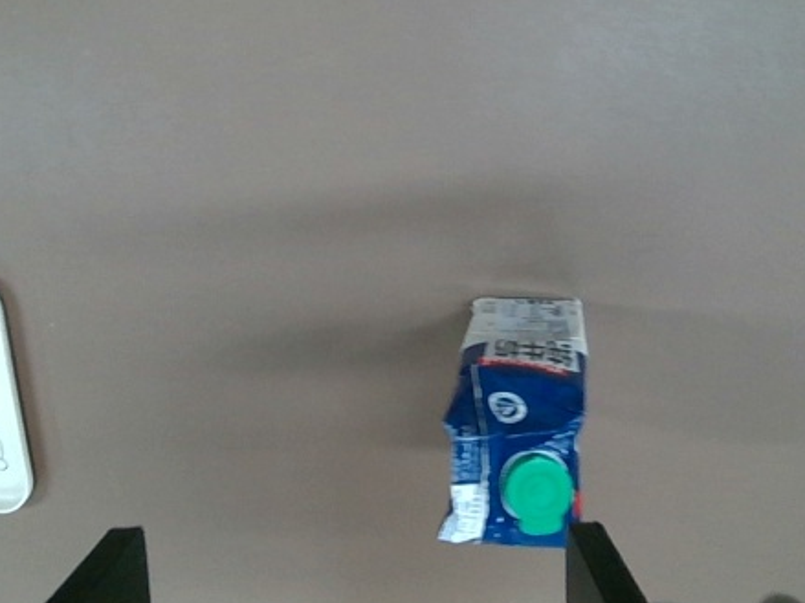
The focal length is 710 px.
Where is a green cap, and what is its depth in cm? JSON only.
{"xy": [536, 481], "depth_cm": 32.7}
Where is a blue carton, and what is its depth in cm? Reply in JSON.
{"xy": [516, 411], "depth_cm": 34.2}
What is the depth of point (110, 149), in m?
0.546
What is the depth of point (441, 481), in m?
0.558
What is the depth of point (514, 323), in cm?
45.7
